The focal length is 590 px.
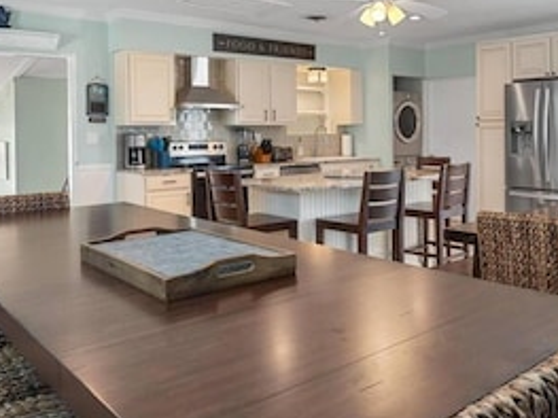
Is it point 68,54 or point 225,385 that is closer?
point 225,385

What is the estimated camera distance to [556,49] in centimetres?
534

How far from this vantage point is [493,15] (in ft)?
17.7

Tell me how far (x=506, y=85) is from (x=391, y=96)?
1629 mm

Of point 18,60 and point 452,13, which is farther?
point 18,60

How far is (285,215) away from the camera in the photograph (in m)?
3.98

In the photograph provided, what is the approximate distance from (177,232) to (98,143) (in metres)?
4.15

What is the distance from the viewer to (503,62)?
577cm

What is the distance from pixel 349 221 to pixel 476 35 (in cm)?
388

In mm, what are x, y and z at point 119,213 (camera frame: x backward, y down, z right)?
(-2381, 3, -624)

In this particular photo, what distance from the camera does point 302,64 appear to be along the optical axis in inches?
265

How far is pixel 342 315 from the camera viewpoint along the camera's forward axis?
109 centimetres

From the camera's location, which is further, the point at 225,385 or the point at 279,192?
the point at 279,192

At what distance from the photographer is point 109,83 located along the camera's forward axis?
555cm

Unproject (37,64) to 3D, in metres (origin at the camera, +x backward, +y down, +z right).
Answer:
(-7.44, -1.86, -3.05)

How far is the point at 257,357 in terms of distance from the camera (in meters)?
0.91

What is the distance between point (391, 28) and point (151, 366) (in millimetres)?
5882

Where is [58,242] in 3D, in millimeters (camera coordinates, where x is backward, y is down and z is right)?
(-1799, 89, -647)

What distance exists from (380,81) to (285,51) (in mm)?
1328

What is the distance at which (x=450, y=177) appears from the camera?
4174 mm

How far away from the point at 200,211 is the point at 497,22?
3.57m

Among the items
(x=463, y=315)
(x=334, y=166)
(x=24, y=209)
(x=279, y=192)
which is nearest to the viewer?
(x=463, y=315)

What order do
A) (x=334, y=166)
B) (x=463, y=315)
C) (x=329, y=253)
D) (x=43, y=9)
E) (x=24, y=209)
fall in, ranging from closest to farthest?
(x=463, y=315) → (x=329, y=253) → (x=24, y=209) → (x=43, y=9) → (x=334, y=166)
